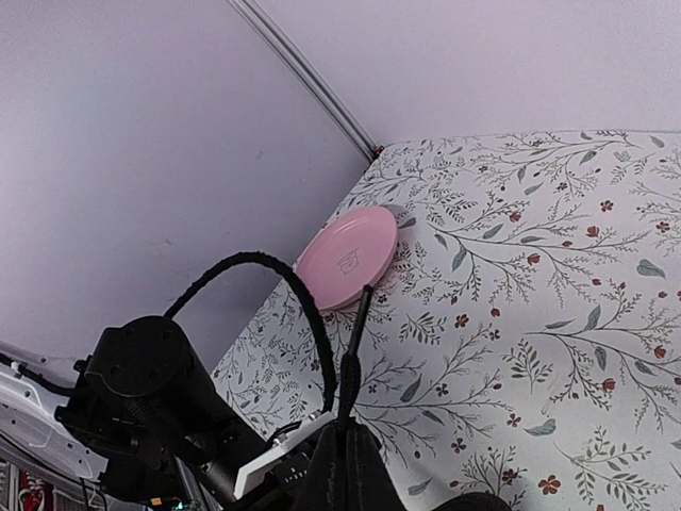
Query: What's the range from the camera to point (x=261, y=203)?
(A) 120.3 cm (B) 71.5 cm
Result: B
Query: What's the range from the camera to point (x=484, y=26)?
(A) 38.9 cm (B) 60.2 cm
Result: A
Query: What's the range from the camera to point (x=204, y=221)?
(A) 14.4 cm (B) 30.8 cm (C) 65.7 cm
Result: C
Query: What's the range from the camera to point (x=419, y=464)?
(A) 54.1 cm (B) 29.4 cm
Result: B
